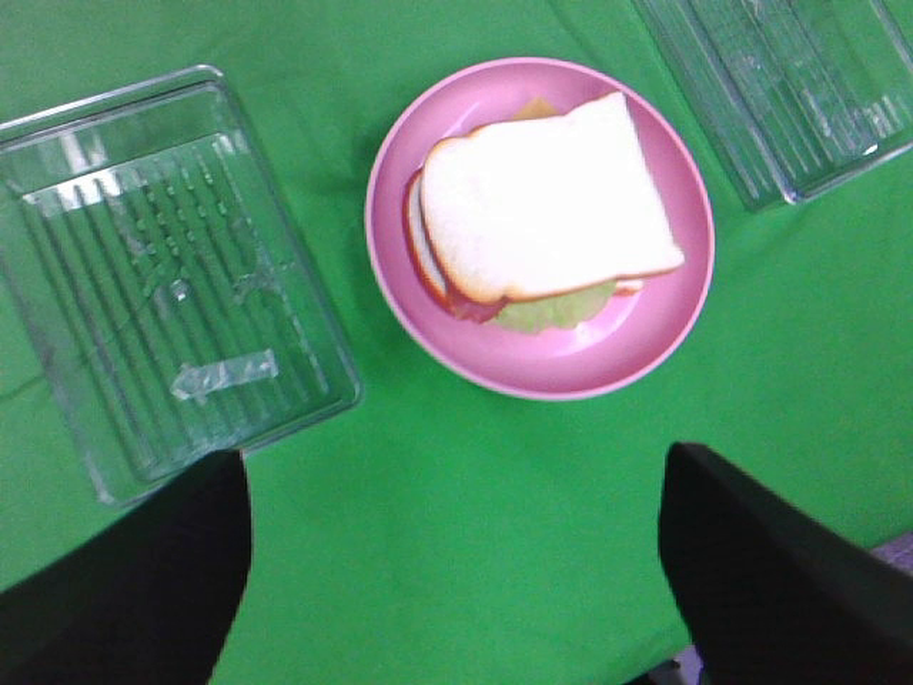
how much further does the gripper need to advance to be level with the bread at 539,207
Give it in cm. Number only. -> 27.4
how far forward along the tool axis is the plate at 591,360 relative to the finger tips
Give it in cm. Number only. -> 28.0
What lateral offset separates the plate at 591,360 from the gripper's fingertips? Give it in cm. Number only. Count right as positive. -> +8.6
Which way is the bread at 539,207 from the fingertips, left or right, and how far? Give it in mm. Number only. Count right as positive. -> +51
